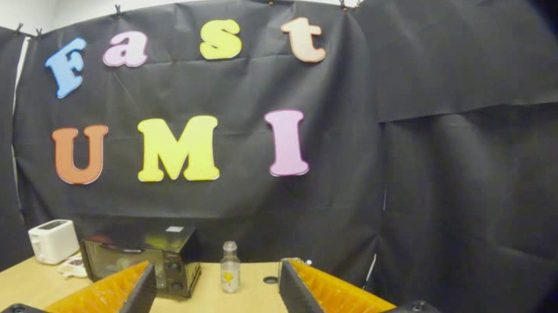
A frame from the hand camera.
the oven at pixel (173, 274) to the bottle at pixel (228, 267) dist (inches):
6.5
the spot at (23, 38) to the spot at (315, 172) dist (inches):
64.9
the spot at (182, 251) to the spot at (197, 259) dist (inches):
7.2
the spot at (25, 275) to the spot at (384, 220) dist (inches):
60.4
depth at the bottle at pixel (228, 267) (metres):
0.656
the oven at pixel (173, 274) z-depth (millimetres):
566
